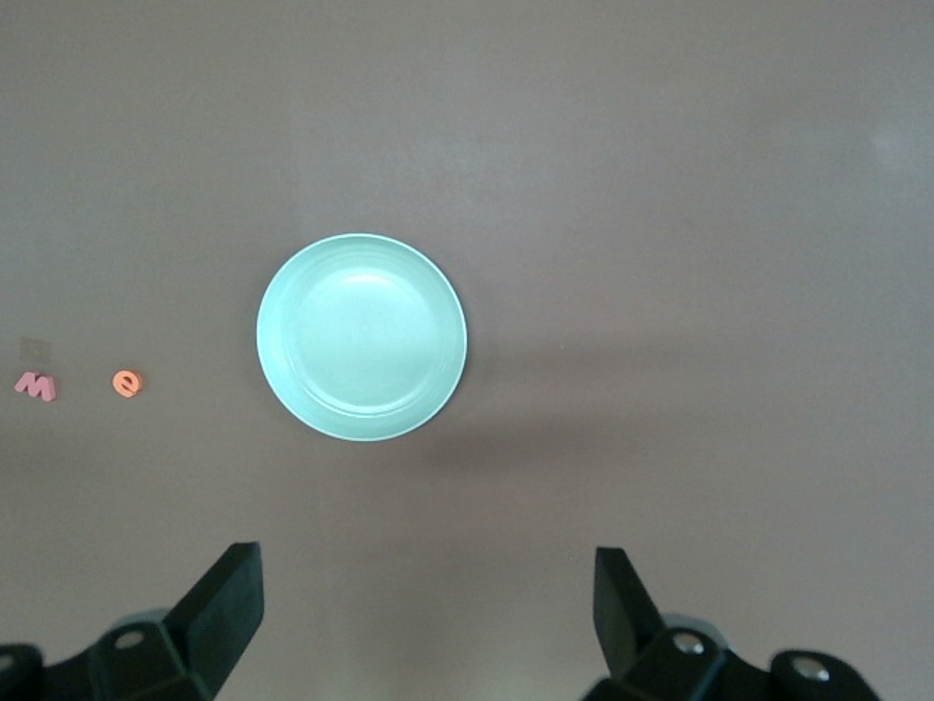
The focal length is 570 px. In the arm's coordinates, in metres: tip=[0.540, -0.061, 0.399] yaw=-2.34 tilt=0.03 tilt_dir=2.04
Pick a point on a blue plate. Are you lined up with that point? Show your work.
Blue plate: at (361, 327)
Going straight down, the gripper lands at: (459, 357)
Offset right in the image ≈ -0.096 m
Offset up in the image ≈ 0.028 m
Image right, in the arm's axes = (cos(yaw), sin(yaw)) = (cos(-2.34), sin(-2.34)) = (-0.696, -0.718)
Image up, in the arm's axes = (-sin(yaw), cos(yaw)) = (0.718, -0.696)
Move = offset right * image right + offset up * image up = -0.096 * (-0.696, -0.718) + 0.028 * (0.718, -0.696) = (0.087, 0.049) m
New position = tip + move = (0.540, -0.061) + (0.087, 0.049) = (0.627, -0.012) m
Length of the move = sqrt(0.087^2 + 0.049^2) = 0.100 m
Lined up (within 0.02 m)? 0.100 >= 0.02, so no
